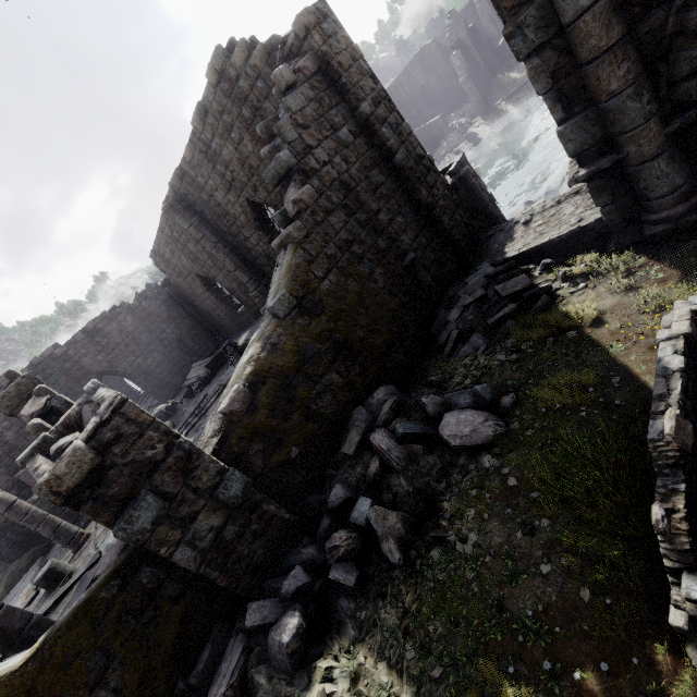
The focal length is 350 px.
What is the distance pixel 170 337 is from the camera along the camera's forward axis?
2362 centimetres

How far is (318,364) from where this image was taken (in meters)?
7.07

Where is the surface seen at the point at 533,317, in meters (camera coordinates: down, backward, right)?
(-0.61, -6.86, 3.63)

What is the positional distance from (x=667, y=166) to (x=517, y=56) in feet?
10.3

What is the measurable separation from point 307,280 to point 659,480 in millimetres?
6108

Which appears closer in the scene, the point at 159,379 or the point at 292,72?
the point at 292,72

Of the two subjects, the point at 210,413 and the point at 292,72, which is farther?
the point at 210,413

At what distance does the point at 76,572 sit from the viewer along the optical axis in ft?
27.6

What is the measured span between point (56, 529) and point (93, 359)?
12234 millimetres

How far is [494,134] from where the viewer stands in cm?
2850

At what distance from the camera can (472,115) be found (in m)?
34.1

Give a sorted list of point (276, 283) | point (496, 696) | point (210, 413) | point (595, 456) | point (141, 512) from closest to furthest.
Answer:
1. point (496, 696)
2. point (595, 456)
3. point (141, 512)
4. point (276, 283)
5. point (210, 413)

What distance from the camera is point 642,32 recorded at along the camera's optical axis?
16.9 ft

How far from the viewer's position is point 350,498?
5.66 metres

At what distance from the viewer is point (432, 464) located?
5457 mm

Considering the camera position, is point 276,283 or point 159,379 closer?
point 276,283

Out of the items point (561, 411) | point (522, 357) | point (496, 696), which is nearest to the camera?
point (496, 696)

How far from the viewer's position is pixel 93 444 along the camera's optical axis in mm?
4402

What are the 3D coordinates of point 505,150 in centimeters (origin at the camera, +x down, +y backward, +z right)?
(-1578, -2783, 1257)

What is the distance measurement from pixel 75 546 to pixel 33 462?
9.85 meters

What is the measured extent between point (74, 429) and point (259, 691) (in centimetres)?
431

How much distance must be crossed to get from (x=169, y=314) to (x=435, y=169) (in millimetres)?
20343

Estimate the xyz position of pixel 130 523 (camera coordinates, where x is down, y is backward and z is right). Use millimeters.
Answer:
(2243, -4473, -2802)
